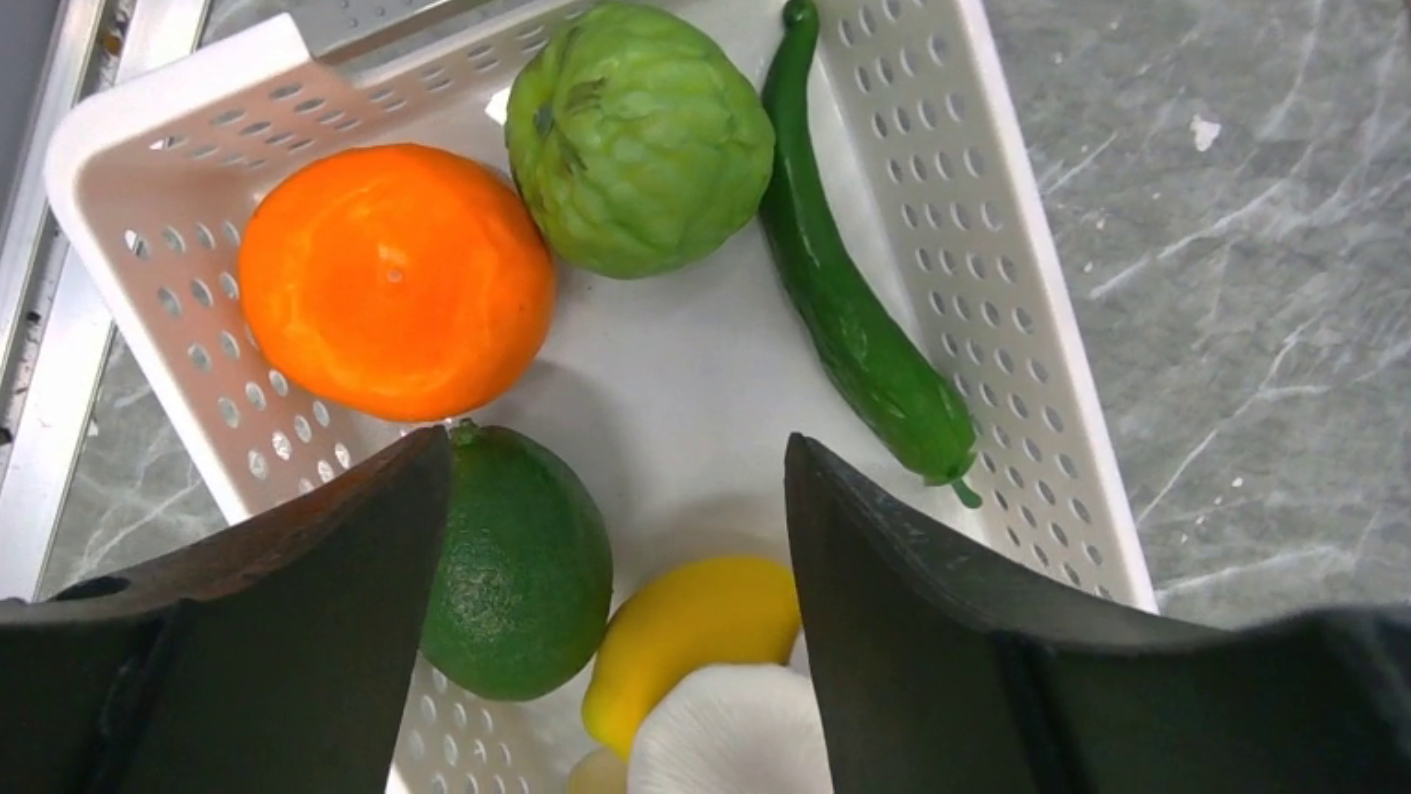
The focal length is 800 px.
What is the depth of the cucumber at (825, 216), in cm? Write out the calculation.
Actual size ≈ 14.6 cm
Edge pixels: (770, 69), (926, 483)
Size in pixels = √((926 - 770)² + (483 - 69)²) = 442 px
Distance = focal length · actual size / size in pixels = 800 · 14.6 / 442 = 26.4 cm
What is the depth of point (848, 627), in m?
0.101
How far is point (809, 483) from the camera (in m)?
0.124
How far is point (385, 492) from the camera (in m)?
0.112
